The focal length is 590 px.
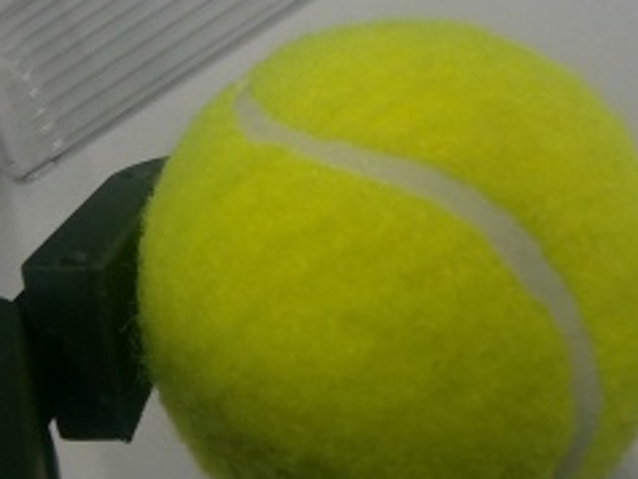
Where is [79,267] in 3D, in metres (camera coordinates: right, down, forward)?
(-0.029, 0.003, 0.071)

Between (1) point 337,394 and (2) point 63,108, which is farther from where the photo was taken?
(2) point 63,108

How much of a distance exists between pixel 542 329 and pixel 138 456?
0.460ft

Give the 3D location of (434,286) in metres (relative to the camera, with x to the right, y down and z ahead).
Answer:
(0.011, 0.005, 0.057)

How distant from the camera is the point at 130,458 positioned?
16.8 centimetres

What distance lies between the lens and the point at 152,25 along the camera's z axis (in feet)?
0.745

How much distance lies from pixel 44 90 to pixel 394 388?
0.220m

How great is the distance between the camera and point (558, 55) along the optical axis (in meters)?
0.177

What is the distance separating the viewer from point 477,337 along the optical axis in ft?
0.187

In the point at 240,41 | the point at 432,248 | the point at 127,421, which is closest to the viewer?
the point at 432,248

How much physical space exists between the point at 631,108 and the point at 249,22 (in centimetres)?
13.4

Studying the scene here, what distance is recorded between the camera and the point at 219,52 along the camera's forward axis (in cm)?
21.4

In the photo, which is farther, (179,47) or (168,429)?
(179,47)

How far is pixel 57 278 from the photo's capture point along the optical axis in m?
0.071

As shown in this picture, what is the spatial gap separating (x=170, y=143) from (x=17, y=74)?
84mm

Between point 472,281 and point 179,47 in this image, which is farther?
point 179,47

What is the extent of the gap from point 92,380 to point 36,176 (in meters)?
0.165

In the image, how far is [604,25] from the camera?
17.6cm

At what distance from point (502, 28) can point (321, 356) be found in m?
0.163

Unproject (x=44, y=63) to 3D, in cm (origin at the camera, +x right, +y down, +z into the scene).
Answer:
(-11.0, -7.1, 23.5)

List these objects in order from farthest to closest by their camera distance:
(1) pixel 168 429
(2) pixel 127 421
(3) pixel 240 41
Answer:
1. (3) pixel 240 41
2. (1) pixel 168 429
3. (2) pixel 127 421

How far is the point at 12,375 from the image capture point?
6.3 cm

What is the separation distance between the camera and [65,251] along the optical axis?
0.243ft
